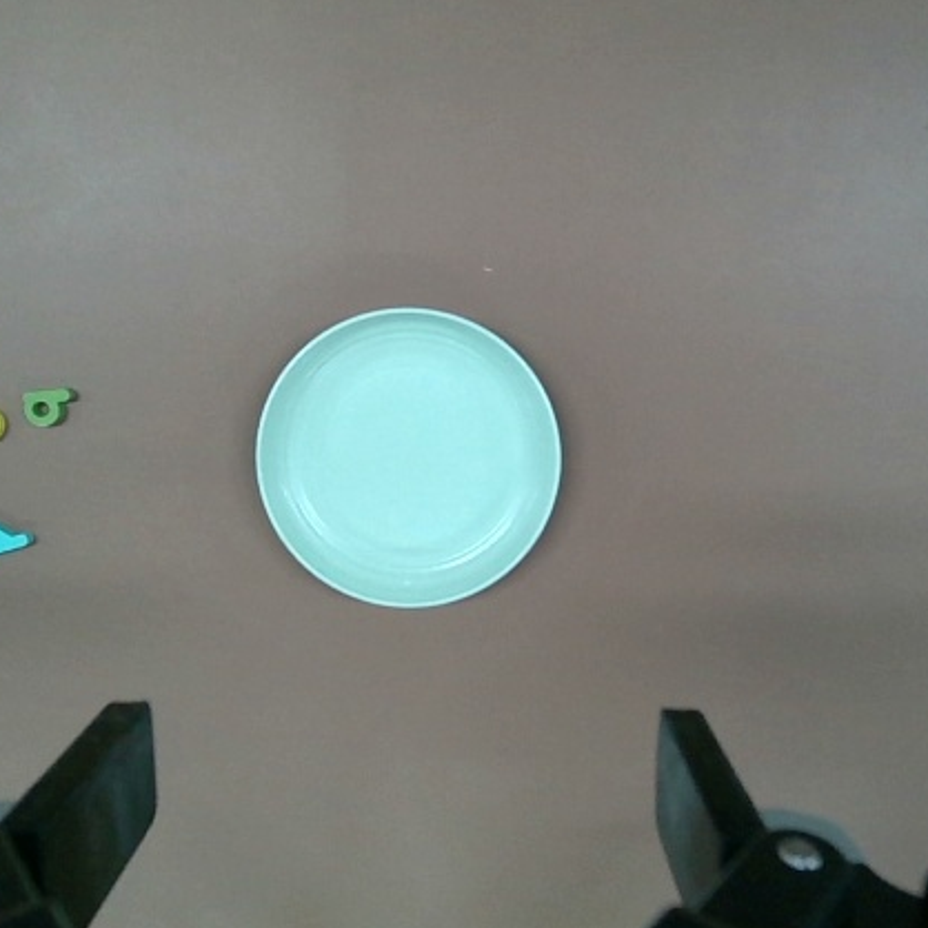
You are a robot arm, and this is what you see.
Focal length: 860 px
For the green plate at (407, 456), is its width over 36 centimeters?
no
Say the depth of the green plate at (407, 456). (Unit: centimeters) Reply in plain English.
The distance from the camera to the green plate at (407, 456) is 58.0 centimeters.
